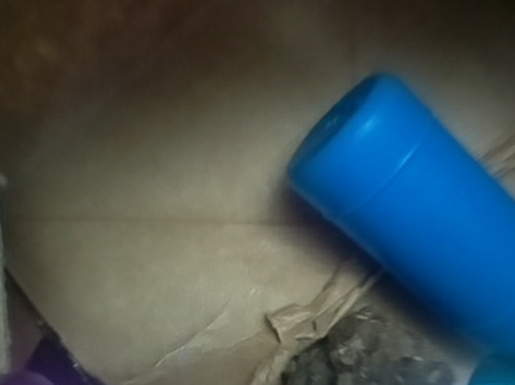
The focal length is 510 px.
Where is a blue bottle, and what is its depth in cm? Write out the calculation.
Location: (378, 166)
Endpoints: (409, 286), (505, 190)
Apparent size = √((505 − 409)² + (286 − 190)²) = 136 px
Real size ≈ 3.0 cm
Distance from the camera = focal length × real size ÷ apparent size = 510 × 3.0 ÷ 136 = 11.2 cm
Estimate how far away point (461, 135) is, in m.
0.14
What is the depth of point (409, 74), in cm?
14.0
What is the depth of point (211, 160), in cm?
13.7
